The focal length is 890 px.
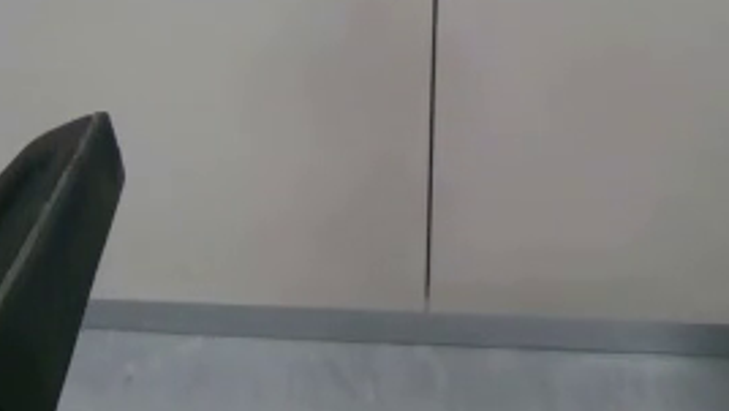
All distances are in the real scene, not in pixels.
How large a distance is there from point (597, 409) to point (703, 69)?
1.279 ft

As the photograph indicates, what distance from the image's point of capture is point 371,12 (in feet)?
2.02

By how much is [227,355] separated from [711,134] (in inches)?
20.87

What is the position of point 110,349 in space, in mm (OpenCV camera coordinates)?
(-269, 153, 932)

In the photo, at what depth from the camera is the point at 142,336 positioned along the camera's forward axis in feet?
3.11

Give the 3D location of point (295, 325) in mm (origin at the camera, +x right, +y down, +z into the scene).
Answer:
(-74, 127, 930)

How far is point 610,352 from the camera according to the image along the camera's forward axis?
91.7cm

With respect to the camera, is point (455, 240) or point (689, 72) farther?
point (455, 240)

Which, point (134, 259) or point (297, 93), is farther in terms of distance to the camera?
point (134, 259)

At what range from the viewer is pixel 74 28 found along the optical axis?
0.65 m

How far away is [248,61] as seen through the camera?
65.3cm

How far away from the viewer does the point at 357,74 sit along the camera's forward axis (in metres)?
0.66

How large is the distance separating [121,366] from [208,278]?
7.00 inches

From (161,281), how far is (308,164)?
0.678 feet

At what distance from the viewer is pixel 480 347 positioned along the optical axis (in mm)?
928

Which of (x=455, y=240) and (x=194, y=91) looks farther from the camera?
(x=455, y=240)

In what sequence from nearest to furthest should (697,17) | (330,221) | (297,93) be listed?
(697,17), (297,93), (330,221)

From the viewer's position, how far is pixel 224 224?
0.77 meters

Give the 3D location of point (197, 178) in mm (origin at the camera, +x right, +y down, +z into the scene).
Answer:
(-140, -22, 736)

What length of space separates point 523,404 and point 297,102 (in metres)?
0.40

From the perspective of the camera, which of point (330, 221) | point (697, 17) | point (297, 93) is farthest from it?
point (330, 221)

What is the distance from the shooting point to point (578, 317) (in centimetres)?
81.6

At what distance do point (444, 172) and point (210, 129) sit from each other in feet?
0.62
